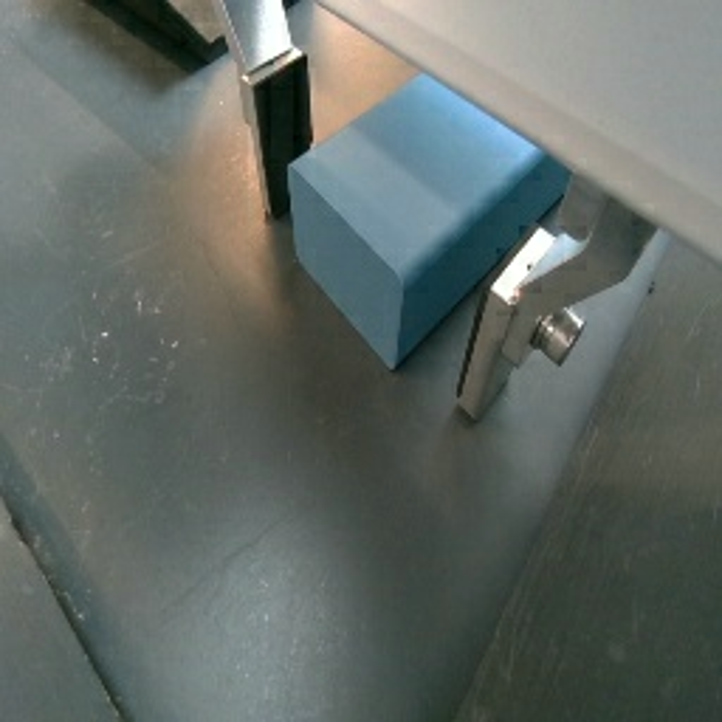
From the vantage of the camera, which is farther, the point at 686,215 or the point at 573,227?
the point at 573,227

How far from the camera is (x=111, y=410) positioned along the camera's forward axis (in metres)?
0.130

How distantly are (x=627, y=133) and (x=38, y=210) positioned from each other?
0.640ft

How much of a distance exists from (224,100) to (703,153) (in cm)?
19.2

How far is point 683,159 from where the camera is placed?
57 mm

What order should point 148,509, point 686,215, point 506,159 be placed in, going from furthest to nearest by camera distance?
point 506,159 > point 148,509 > point 686,215

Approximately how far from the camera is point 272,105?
14.7 cm

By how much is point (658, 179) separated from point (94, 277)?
0.534ft

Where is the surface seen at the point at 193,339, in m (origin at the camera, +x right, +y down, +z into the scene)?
(-0.051, -0.005, 0.141)

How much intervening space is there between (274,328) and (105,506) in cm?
6.1

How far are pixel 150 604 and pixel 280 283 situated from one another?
0.083 meters

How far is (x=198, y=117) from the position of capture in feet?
0.640

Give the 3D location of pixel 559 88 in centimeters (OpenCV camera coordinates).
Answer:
(3.1, -3.1, 6.6)

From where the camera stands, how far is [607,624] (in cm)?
8.1

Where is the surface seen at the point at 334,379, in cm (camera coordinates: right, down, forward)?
(-0.6, 0.4, 13.5)

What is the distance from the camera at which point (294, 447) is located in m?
0.125

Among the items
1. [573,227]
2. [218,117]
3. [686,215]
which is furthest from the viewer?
[218,117]

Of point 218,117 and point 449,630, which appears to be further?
point 218,117

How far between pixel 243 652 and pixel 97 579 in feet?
0.133

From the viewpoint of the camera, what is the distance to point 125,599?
0.107 m

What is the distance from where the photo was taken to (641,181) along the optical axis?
62mm

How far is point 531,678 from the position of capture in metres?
0.083

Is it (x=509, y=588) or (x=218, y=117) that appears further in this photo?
(x=218, y=117)
